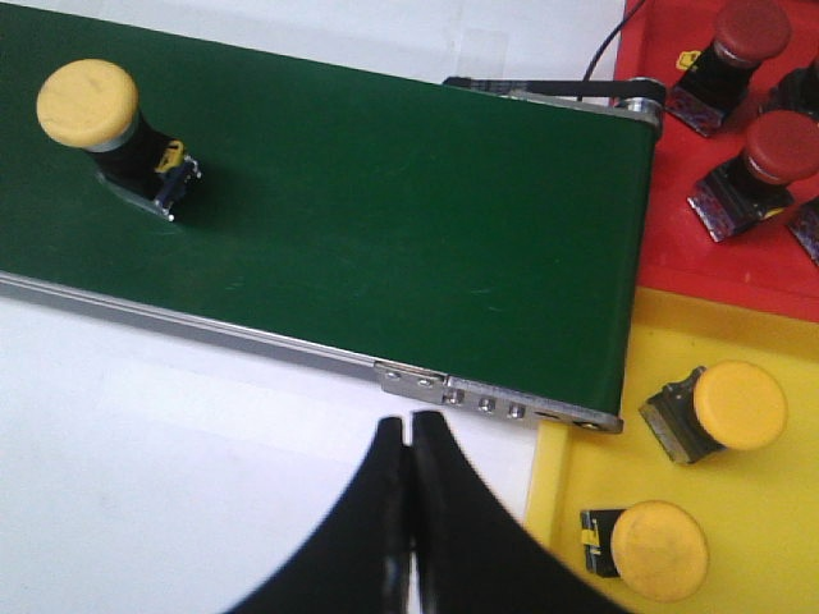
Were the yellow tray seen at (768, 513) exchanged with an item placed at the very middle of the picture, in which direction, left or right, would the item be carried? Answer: Right.
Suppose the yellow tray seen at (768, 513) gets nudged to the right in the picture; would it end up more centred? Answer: No.
